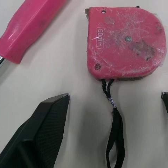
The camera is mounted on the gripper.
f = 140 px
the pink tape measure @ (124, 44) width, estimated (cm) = 5.3
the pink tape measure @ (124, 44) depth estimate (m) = 0.091
